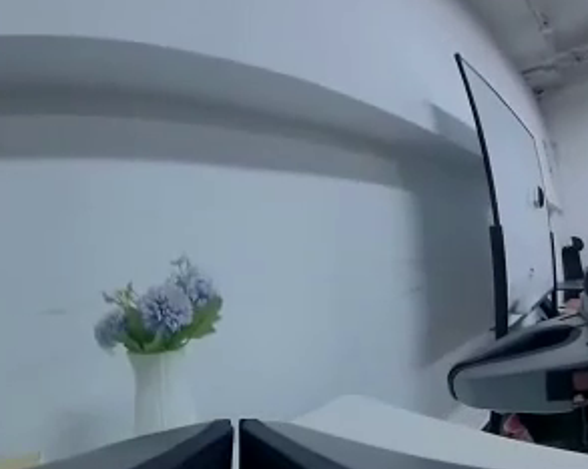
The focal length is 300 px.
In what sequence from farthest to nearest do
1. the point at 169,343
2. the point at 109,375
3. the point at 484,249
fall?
the point at 484,249
the point at 109,375
the point at 169,343

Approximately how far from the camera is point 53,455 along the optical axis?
14.18 inches

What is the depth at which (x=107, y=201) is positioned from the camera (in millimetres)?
525

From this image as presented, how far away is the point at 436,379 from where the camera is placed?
3.899 feet

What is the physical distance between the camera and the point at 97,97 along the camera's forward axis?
0.538 metres

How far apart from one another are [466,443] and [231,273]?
58.2 centimetres

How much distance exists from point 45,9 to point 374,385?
4.128ft

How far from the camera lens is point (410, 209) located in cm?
120.3

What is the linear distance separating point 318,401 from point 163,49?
0.911 meters

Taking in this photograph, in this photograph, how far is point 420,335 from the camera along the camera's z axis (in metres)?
1.131

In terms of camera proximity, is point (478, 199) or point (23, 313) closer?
point (23, 313)

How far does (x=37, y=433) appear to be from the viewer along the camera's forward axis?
13.93 inches

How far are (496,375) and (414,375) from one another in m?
1.068

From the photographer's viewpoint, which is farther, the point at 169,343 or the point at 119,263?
the point at 119,263

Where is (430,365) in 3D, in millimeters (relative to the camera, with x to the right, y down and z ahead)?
(577, 523, 1161)

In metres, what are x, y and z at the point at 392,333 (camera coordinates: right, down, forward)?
(0.347, 0.335, 1.014)

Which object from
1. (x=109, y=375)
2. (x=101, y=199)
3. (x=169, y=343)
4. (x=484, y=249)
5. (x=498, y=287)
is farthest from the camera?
(x=484, y=249)

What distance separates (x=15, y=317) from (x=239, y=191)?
55.3 cm

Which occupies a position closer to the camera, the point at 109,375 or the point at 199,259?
the point at 109,375

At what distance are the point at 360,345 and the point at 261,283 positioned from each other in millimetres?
407

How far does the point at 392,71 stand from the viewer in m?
0.957

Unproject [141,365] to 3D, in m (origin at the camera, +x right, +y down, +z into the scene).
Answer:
(-0.182, 0.161, 0.315)

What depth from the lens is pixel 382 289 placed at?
1.010m
